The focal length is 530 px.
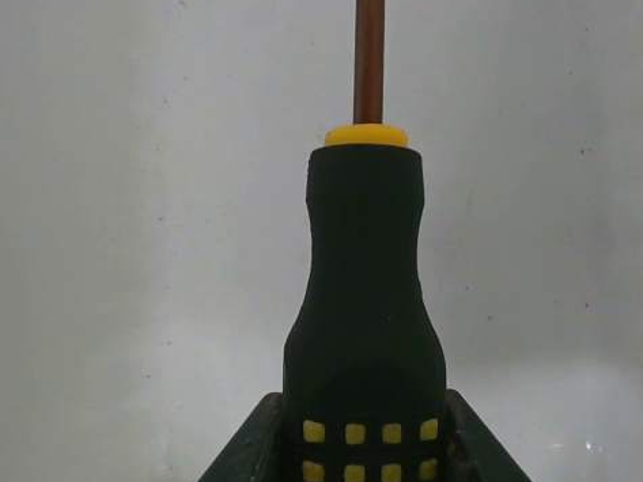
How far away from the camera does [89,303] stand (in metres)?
0.179

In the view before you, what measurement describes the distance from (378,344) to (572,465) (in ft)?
0.308

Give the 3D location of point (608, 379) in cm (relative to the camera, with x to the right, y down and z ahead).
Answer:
(7.3, 3.5, 13.2)

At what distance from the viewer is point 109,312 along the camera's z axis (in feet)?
0.580

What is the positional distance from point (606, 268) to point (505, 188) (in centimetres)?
3.3

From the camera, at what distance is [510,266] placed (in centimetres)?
14.1

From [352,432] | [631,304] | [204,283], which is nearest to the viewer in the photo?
[352,432]

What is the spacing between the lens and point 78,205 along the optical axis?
0.182 m

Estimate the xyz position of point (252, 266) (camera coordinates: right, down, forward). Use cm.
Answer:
(-2.1, 0.8, 16.2)

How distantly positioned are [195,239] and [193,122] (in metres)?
0.037

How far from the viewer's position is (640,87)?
13.7cm

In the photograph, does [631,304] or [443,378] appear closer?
[443,378]

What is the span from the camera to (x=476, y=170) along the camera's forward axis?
0.475 ft

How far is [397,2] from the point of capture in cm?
15.2

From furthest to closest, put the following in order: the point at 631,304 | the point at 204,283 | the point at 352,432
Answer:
1. the point at 204,283
2. the point at 631,304
3. the point at 352,432

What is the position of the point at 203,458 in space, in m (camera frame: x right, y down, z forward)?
(-0.035, 0.065, 0.163)

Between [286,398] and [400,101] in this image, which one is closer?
[286,398]

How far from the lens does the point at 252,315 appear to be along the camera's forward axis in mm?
161

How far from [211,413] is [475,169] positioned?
0.347 ft

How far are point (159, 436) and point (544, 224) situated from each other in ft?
0.430

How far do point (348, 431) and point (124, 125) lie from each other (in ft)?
0.467

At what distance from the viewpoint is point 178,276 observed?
16.8cm

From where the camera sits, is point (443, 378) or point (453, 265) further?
point (453, 265)
